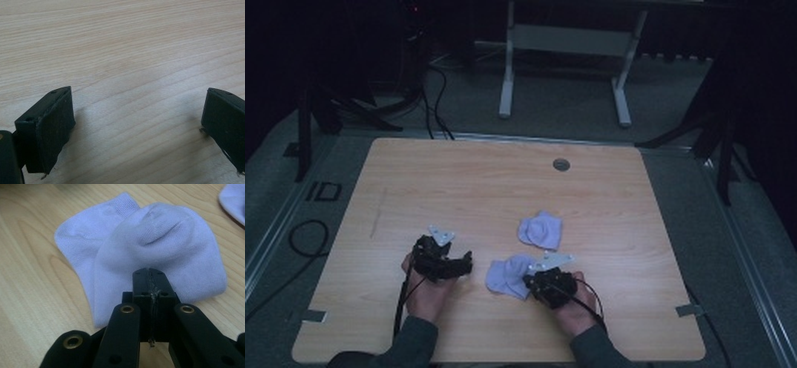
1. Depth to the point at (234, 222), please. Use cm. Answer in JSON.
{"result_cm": 13.3}
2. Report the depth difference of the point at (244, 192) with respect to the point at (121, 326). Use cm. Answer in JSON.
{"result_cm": 7.3}
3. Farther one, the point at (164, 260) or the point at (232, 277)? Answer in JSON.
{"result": "point at (232, 277)"}
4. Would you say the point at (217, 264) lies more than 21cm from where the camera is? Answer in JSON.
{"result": false}
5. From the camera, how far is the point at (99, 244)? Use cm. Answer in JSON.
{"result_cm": 10.8}
